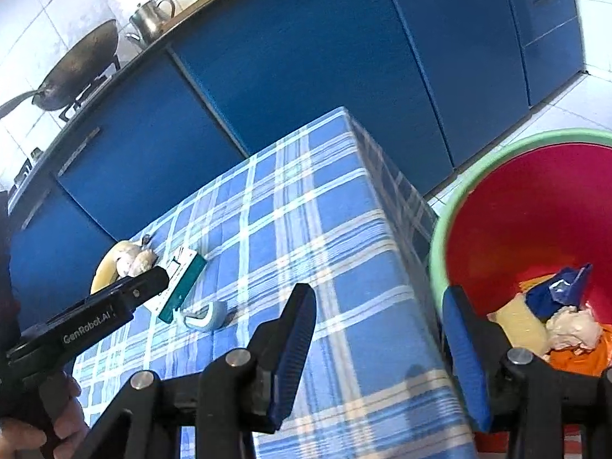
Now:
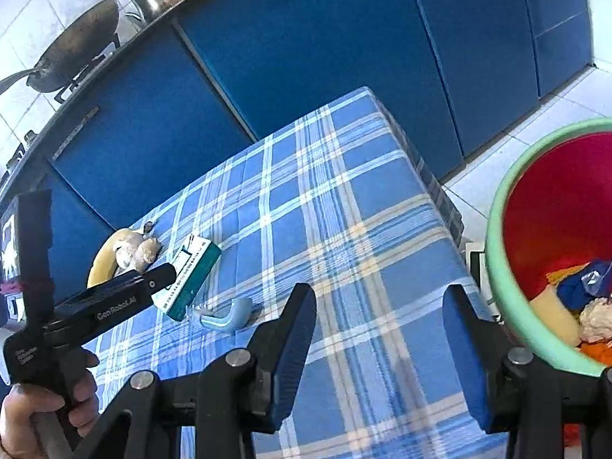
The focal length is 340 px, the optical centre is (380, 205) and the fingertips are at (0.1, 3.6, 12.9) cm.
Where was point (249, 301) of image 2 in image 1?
[225, 304]
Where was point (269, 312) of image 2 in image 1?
[242, 314]
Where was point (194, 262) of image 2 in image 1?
[182, 271]
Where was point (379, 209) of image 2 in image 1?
[338, 224]
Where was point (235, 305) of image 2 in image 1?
[213, 308]
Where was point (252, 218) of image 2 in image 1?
[234, 231]
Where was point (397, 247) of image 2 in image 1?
[349, 258]
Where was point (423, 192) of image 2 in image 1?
[377, 208]
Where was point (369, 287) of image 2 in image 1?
[322, 294]
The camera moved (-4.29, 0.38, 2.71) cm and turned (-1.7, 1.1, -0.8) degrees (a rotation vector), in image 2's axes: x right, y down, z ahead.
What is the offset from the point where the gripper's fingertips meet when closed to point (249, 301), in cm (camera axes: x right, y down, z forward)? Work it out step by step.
Match in image 1: (225, 304)
Lens distortion: too large to triangulate
Depth by eye: about 24.4 cm
Right of the camera: about -10.2 cm
Down from the camera: about 7.5 cm
Offset = (right, down, depth) - fingertips = (-10.2, 7.5, 24.4) - (0.1, 3.6, 12.9) = (-10.3, 3.9, 11.5) cm
Is that point where the fingertips would close? no
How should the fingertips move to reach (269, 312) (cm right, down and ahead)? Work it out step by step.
Match in image 1: (242, 314)
Lens distortion: too large to triangulate
Depth by eye: about 24.7 cm
Right of the camera: about -8.7 cm
Down from the camera: about 8.4 cm
Offset = (right, down, depth) - fingertips = (-8.7, 8.4, 24.7) - (0.1, 3.6, 12.9) = (-8.8, 4.8, 11.8) cm
Is that point where the fingertips would close? no
